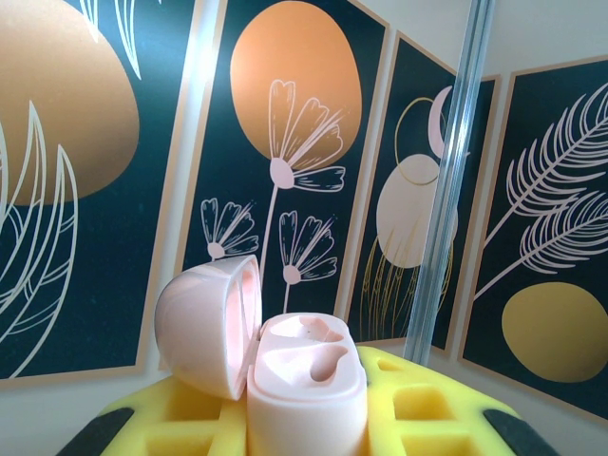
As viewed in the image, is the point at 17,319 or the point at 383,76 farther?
the point at 383,76

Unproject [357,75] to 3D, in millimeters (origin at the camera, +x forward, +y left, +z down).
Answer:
(671, -99, -277)

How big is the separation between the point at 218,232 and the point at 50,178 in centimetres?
21.5

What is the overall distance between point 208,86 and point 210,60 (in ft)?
0.116

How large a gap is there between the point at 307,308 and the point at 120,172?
1.250 ft

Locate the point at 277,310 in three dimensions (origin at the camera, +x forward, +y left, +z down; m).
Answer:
(0.634, 0.041, 0.135)

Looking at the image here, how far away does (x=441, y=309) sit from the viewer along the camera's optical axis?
0.857 meters

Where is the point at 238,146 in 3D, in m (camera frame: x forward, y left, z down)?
(0.549, 0.092, -0.122)

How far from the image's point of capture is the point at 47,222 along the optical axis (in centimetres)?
41.9

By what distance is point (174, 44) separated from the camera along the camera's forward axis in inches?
18.67

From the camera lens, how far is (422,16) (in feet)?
2.480

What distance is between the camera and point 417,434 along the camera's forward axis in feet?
0.203

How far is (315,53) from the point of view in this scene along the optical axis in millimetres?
608

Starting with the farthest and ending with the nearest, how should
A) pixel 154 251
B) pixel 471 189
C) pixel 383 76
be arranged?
1. pixel 471 189
2. pixel 383 76
3. pixel 154 251

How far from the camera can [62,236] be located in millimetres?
430

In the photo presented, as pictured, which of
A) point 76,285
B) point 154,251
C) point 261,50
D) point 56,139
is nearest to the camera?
point 56,139

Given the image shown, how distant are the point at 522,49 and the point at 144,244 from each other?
32.73 inches

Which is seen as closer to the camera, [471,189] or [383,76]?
[383,76]

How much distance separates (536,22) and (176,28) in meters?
0.729

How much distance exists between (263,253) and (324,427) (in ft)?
1.786

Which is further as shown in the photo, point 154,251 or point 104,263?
point 154,251

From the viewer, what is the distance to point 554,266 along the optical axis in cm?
69.0

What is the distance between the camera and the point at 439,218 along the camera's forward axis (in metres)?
0.864
